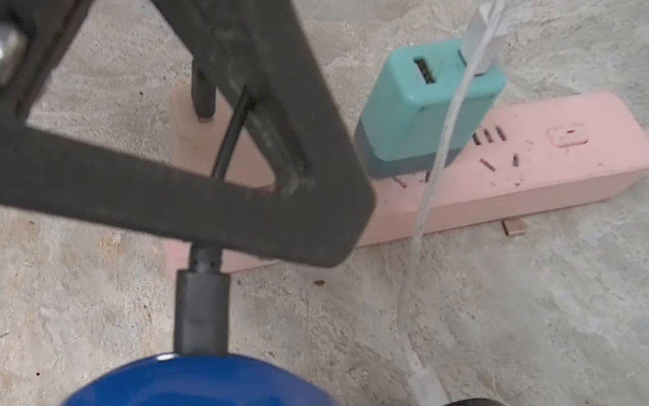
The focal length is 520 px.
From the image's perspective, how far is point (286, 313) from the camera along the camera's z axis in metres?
0.233

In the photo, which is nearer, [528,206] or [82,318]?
[82,318]

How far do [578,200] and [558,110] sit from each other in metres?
0.041

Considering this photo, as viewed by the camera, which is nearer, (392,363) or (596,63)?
(392,363)

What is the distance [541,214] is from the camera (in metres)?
0.294

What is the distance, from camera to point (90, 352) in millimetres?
202

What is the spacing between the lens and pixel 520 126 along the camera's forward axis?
277mm

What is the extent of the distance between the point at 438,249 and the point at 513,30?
0.513 feet

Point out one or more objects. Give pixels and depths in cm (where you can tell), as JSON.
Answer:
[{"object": "black cable", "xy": [231, 142]}, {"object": "pink power strip", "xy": [544, 165], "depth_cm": 26.9}]

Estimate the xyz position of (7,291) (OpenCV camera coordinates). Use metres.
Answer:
(-0.142, 0.036, 0.207)

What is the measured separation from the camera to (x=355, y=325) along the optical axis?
0.238 metres

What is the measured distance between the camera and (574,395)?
245 mm

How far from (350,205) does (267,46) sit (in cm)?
3.1

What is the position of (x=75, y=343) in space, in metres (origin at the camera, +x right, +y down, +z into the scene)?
(-0.107, 0.056, 0.203)

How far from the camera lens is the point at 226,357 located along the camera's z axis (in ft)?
0.278

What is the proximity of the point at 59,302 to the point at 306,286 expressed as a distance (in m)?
0.113

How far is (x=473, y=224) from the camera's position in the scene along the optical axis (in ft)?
0.904

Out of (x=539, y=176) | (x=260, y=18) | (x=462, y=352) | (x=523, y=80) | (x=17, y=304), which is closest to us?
(x=260, y=18)
